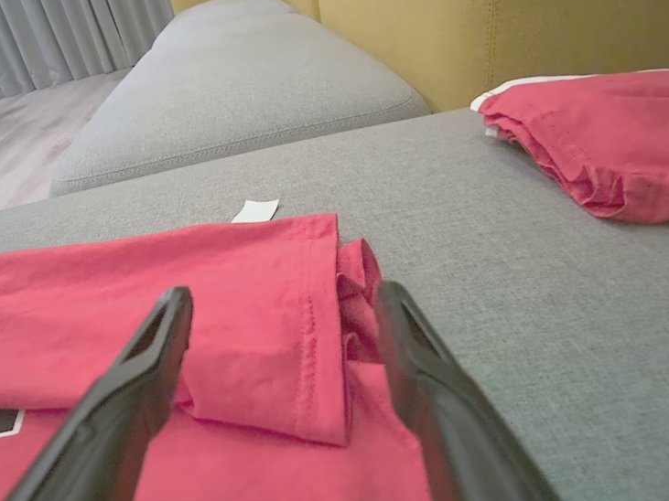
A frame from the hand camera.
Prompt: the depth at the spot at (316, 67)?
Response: 28.7 in from the camera.

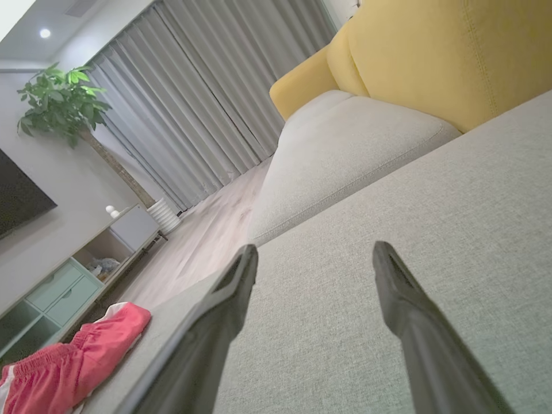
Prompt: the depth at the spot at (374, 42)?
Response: 37.2 in from the camera.

